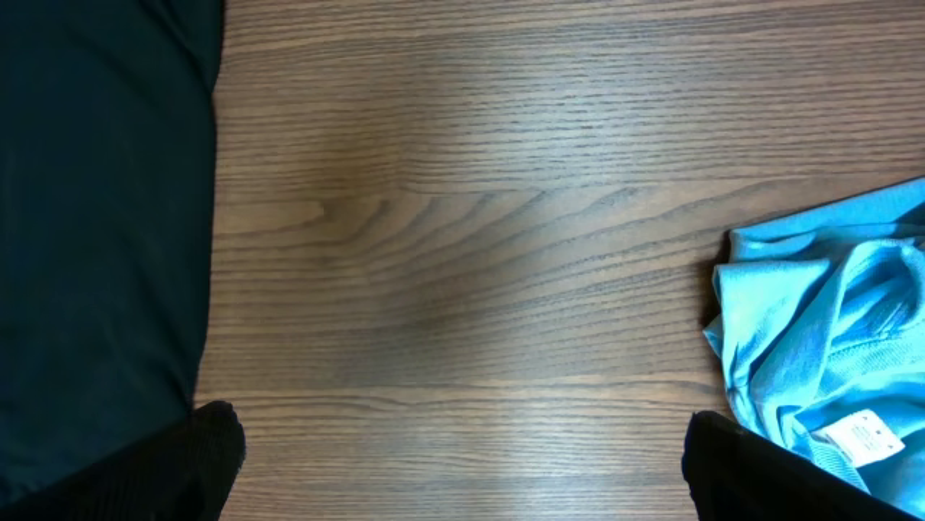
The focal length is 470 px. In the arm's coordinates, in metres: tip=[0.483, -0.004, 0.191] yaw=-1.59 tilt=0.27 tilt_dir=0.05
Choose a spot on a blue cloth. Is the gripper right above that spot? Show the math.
Blue cloth: pixel (817, 332)
Spot straight below the gripper: (469, 257)
Error right in the picture: about 0.200 m
Error up in the picture: about -0.035 m
Picture right, in the arm's axes = (cos(yaw), sin(yaw)) = (cos(-1.59), sin(-1.59)) = (-0.019, -1.000)
Picture up, in the arm's axes = (-sin(yaw), cos(yaw)) = (1.000, -0.019)
Move = error right * picture right + error up * picture up = 0.200 * (-0.019, -1.000) + (-0.035) * (1.000, -0.019) = (-0.039, -0.199) m
Target = tip + move = (0.483, -0.004) + (-0.039, -0.199) = (0.444, -0.203) m
Length of the move = sqrt((-0.039)^2 + (-0.199)^2) = 0.203 m
Lined up (within 0.02 m)? 0.203 >= 0.02, so no
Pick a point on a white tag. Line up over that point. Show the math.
White tag: pixel (859, 433)
Spot straight below the gripper: (469, 257)
Error right in the picture: about 0.243 m
Error up in the picture: about -0.104 m
Picture right, in the arm's axes = (cos(yaw), sin(yaw)) = (cos(-1.59), sin(-1.59)) = (-0.019, -1.000)
Picture up, in the arm's axes = (-sin(yaw), cos(yaw)) = (1.000, -0.019)
Move = error right * picture right + error up * picture up = 0.243 * (-0.019, -1.000) + (-0.104) * (1.000, -0.019) = (-0.109, -0.241) m
Target = tip + move = (0.483, -0.004) + (-0.109, -0.241) = (0.374, -0.245) m
Length of the move = sqrt((-0.109)^2 + (-0.241)^2) = 0.265 m
Lined up before moving (within 0.02 m)? 0.265 >= 0.02, so no
